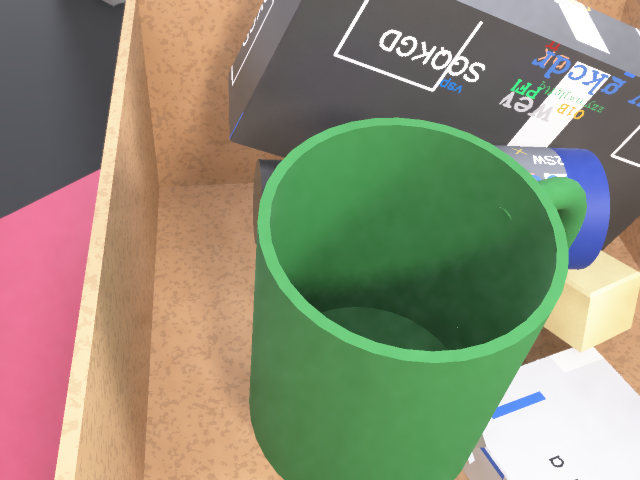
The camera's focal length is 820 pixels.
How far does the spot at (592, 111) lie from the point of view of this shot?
About 12.5in.
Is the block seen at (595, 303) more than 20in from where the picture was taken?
No.
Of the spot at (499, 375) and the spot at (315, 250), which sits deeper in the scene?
The spot at (315, 250).
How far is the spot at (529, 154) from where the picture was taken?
About 11.5in.
